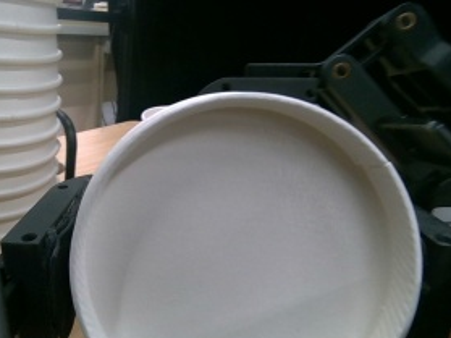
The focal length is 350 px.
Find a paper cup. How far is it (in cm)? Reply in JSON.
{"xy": [244, 243], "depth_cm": 8.2}
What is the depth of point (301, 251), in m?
0.082
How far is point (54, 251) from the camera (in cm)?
7.6
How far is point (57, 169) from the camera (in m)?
0.225
